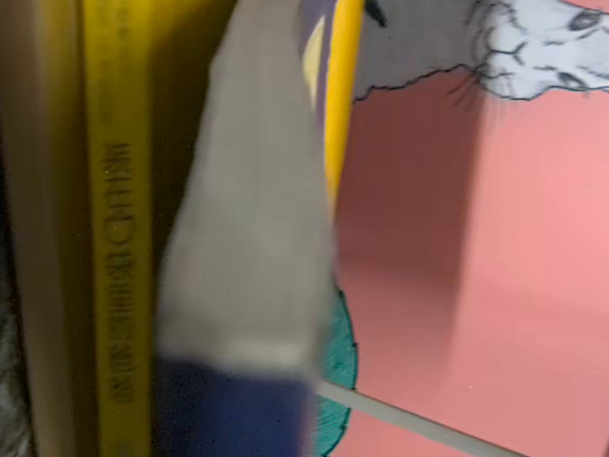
The spot at x=37, y=224 sits 0.11m from the camera.
Depth-wise, of the spot at x=128, y=50 and the spot at x=547, y=109, the nearer is the spot at x=128, y=50.
Depth comparison of the spot at x=158, y=99 and the spot at x=414, y=123: the farther is the spot at x=414, y=123.
The camera sees the spot at x=439, y=171 at a depth of 0.42m.
The camera's distance to the spot at x=64, y=61 comes out to 0.10m.
The distance separating the spot at x=547, y=109 and the spot at x=158, y=99 is roughly 0.34m.
